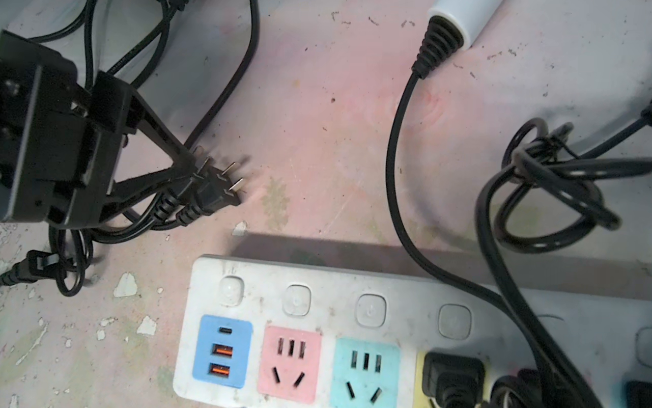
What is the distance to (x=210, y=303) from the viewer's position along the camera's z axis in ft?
0.67

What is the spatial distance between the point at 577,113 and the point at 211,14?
0.28 meters

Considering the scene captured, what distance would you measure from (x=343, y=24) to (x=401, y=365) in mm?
218

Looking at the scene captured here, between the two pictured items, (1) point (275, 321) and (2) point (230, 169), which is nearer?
(1) point (275, 321)

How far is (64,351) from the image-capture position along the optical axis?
10.67 inches

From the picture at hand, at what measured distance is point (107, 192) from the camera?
0.551 ft

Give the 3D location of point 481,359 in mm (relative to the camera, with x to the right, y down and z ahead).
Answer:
(74, 69, 153)

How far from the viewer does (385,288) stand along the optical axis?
176 millimetres

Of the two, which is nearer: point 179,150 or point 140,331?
point 179,150

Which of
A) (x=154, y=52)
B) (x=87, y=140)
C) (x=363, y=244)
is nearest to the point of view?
(x=87, y=140)

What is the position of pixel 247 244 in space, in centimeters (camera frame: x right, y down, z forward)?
(-5.3, 2.7, 24.1)

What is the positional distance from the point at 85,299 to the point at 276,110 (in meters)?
0.20

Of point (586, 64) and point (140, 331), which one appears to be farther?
point (140, 331)

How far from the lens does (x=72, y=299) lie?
280 millimetres

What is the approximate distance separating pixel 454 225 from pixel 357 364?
93 mm

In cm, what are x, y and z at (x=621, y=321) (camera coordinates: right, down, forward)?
(13.2, 4.8, 14.0)

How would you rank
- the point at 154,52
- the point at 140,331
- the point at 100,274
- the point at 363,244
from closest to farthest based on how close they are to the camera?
the point at 363,244, the point at 140,331, the point at 100,274, the point at 154,52

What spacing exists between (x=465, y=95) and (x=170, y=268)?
0.760 ft

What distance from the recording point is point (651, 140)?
0.573ft

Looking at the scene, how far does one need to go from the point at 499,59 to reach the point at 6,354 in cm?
42.0

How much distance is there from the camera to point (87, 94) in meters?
0.16

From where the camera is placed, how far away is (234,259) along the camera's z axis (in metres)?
0.21

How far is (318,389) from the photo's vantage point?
0.572 ft
